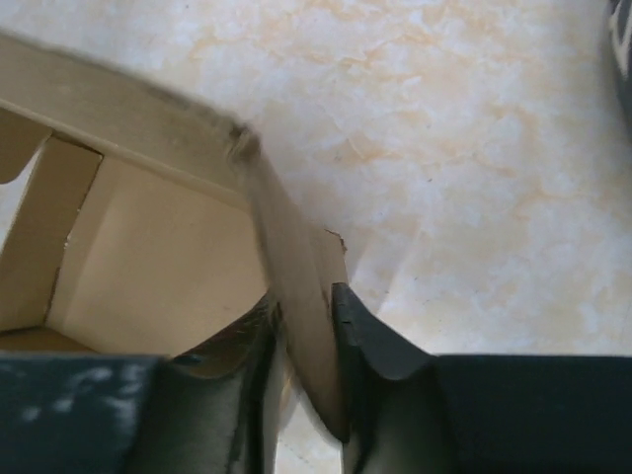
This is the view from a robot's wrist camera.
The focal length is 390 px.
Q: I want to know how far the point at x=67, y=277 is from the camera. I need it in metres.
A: 0.370 metres, roughly.
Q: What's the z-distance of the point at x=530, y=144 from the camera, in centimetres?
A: 34.7 centimetres or so.
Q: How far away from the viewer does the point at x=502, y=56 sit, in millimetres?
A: 359 millimetres, roughly.
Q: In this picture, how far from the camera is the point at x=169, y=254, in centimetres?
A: Maybe 36.0 centimetres.
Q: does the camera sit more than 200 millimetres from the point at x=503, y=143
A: Yes
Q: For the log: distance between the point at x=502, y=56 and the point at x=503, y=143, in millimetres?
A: I get 85 millimetres.
